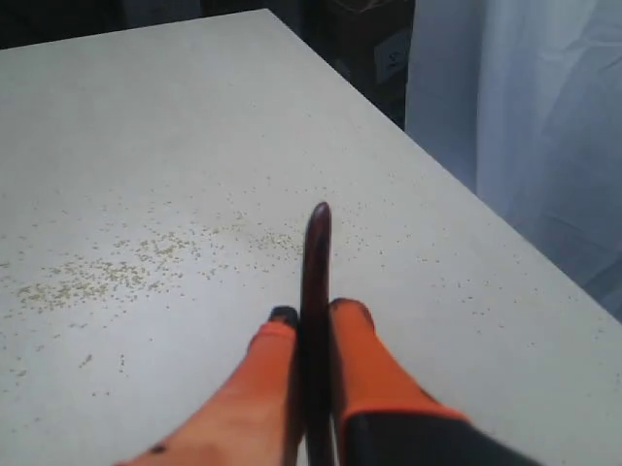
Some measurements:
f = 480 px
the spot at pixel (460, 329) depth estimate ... 0.34 m
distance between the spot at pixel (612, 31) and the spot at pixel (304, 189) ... 0.30 m
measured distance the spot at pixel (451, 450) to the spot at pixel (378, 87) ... 0.79 m
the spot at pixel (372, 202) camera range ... 0.42 m
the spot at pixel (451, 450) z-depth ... 0.06 m
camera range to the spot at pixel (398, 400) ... 0.08 m
